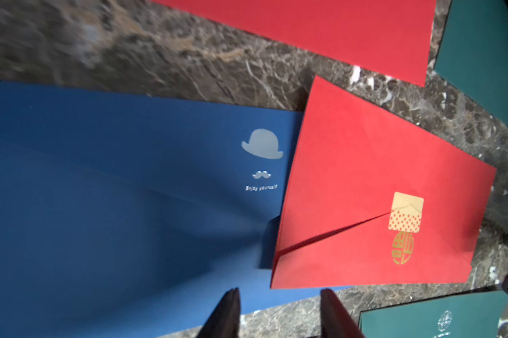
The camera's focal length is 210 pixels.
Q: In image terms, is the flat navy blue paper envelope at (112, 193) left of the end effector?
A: yes
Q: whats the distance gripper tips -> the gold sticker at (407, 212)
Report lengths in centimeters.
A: about 12.3 cm
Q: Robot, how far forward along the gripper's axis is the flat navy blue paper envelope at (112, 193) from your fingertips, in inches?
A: about 0.6 in
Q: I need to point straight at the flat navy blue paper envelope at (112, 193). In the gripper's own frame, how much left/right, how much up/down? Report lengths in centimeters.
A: 7.1 cm to the left; 4.2 cm up
